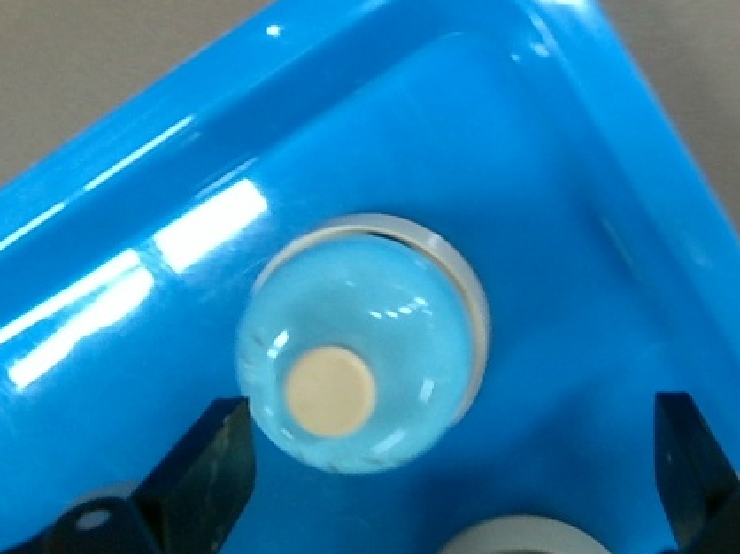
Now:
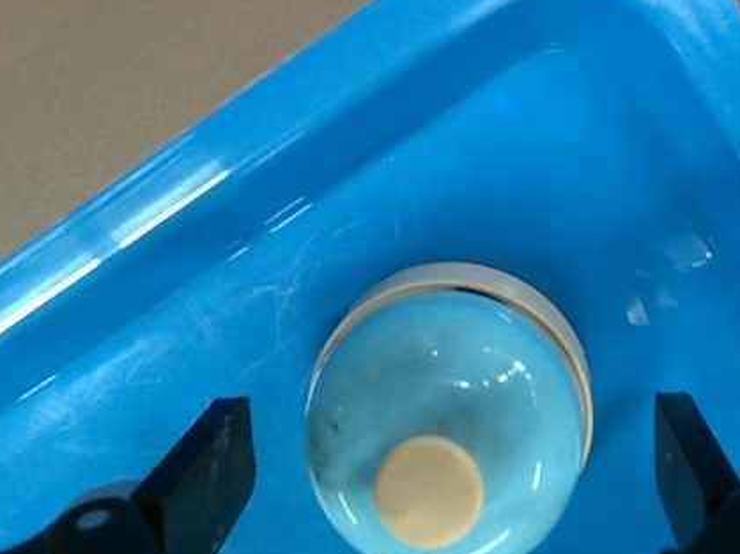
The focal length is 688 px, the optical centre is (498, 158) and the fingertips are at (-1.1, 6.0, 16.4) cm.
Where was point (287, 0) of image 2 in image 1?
out of view
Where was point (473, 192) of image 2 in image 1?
[395, 155]
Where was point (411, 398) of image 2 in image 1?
[322, 317]
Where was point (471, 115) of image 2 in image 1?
[392, 89]
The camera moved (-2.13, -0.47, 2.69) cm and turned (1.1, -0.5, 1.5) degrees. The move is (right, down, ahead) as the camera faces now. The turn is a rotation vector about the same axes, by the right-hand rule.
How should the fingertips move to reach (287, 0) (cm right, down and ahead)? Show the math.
Match in image 1: out of view, so can't triangulate
Depth ≈ 16.1 cm
Right of the camera = (x - centre x) * depth / focal length = (287 - 498) * 16.1 / 688 = -4.9 cm
Down from the camera = (y - centre y) * depth / focal length = (0 - 158) * 16.1 / 688 = -3.7 cm
From the fingertips = (right, down, depth) - fingertips = (-4.9, -3.7, 16.1) - (-1.1, 6.0, 16.4) = (-3.8, -9.7, -0.3) cm
Between the fingers? no
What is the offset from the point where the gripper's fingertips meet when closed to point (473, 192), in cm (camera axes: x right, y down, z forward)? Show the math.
Match in image 1: (395, 155)
Lens distortion: small
Corrected for the turn = (395, 155) rotated by (-1.1, 0.5, -1.5) degrees = (401, 171)
Shift in x = 401 - 473 = -72 px
Pixels from centre = 401 - 498 = -97 px
Depth = (focal length * move right - pixels from centre * move ahead) / shift = (688 * (-2.13) - (-97) * 2.69) / (-72) = (-1465.44 - (-260.93)) / (-72) = -1204.51 / (-72) = 16.7 cm
Right of the camera = (x - centre x) * depth / focal length = (473 - 498) * 16.7 / 688 = -0.6 cm
Down from the camera = (y - centre y) * depth / focal length = (192 - 158) * 16.7 / 688 = 0.8 cm
From the fingertips = (right, down, depth) - fingertips = (-0.6, 0.8, 16.7) - (-1.1, 6.0, 16.4) = (0.5, -5.2, 0.3) cm
Between the fingers? no
